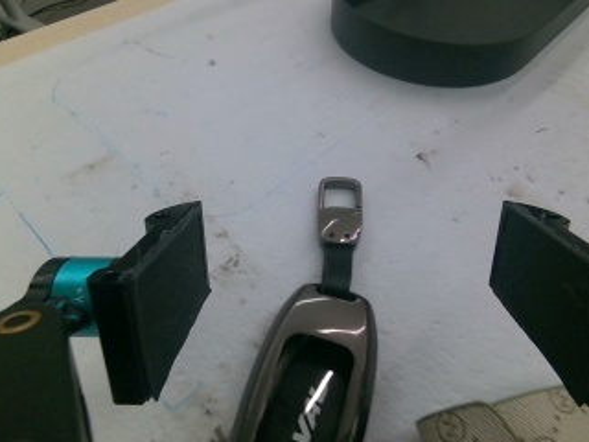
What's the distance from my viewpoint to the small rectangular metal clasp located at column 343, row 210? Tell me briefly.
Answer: 187 mm.
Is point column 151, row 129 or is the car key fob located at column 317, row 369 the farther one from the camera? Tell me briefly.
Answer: Point column 151, row 129, I'd say.
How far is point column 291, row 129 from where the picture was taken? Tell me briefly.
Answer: Close to 231 mm.
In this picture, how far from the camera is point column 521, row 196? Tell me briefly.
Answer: 200 mm.
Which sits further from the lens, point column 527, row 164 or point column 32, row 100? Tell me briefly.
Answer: Farther: point column 32, row 100
